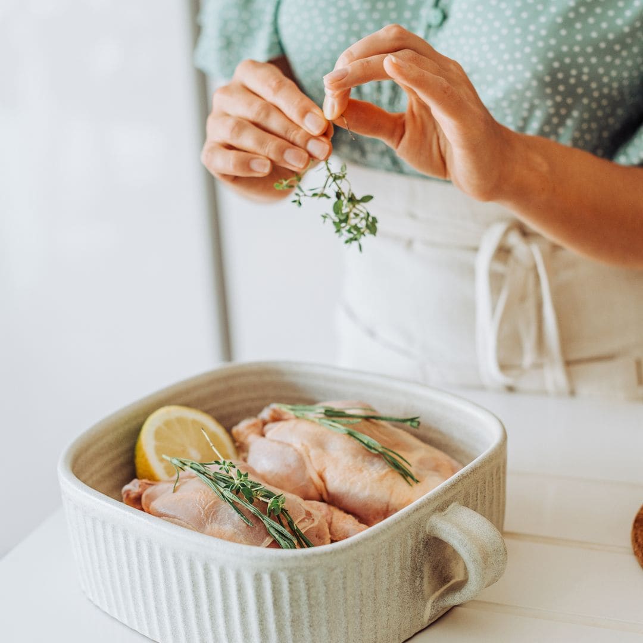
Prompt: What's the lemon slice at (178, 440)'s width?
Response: Maybe 6.5 centimeters.

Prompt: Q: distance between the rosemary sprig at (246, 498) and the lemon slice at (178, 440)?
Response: Straight line: 13.4 centimeters.

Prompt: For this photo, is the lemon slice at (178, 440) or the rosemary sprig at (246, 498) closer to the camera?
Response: Pretty sure it's the rosemary sprig.

